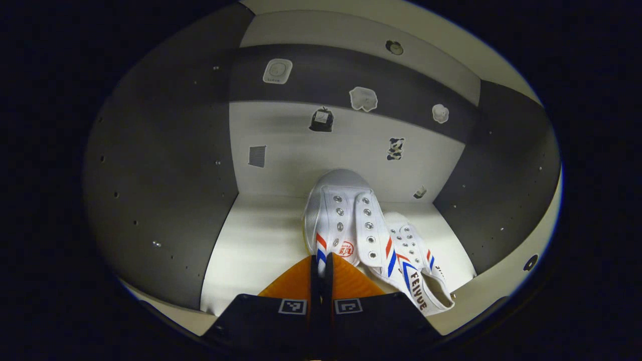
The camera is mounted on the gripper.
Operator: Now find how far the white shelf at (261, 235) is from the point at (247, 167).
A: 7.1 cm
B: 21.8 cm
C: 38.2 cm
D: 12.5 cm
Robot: D
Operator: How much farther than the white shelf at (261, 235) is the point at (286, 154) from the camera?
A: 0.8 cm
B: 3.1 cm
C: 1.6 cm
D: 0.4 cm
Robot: B
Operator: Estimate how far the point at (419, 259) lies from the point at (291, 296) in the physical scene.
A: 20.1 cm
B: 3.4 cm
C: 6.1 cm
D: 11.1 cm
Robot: A
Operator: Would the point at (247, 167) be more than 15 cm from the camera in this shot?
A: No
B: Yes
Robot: B
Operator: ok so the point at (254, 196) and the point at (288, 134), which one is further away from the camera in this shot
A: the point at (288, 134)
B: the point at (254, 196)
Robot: B
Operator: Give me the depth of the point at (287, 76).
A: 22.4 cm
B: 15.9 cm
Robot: B
